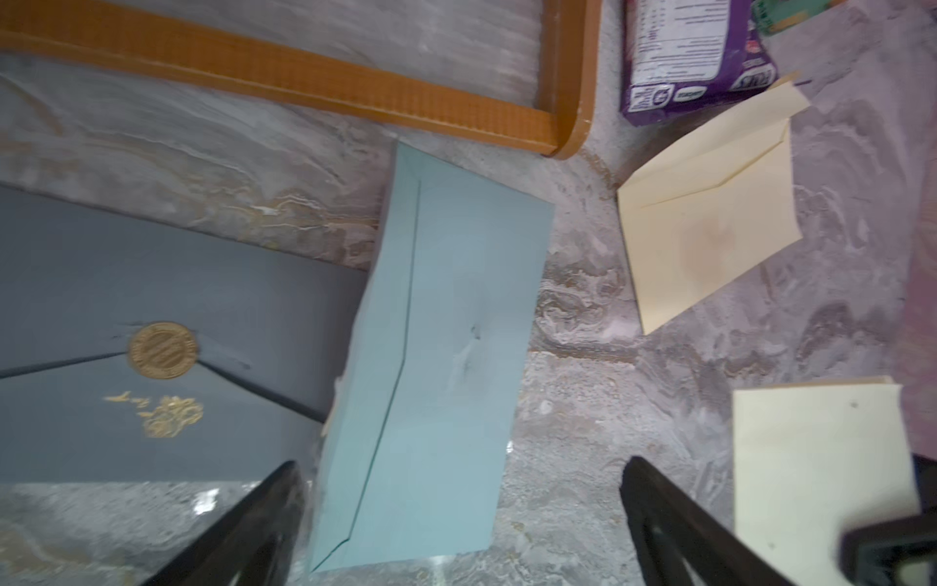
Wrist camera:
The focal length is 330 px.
Hit the cream envelope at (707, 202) sideways toward the farthest side edge of the frame. Which way is that, right or left?

Left

For a person standing where the camera is and facing the same way, which hand, right or left, is farther from the cream envelope?

Left

Suppose the photo fades out column by column, beginning on the right. Is the gold seal gone before the middle of the picture?

No

Which half of a non-mirrored copy of this photo contains the gold seal, left or right?

Left

Applying a synthetic depth-of-field filter focused right near the lens, which would lose more detail, the cream envelope or the gold seal?

The cream envelope

